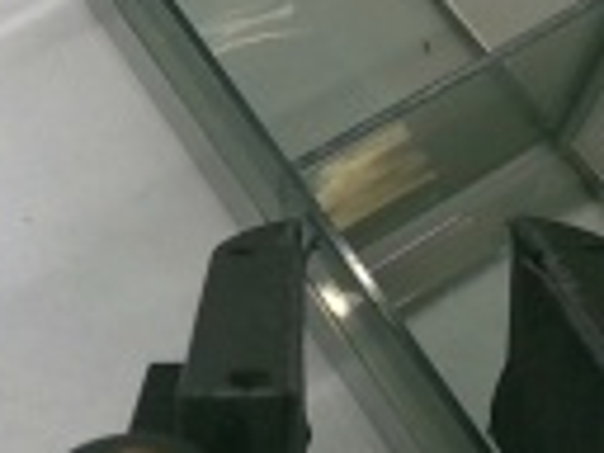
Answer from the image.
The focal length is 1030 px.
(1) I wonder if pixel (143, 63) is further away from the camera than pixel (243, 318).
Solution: yes
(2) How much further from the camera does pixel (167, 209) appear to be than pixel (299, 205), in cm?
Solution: about 5.7 centimeters
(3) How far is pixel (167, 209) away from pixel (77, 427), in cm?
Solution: about 3.3 centimeters
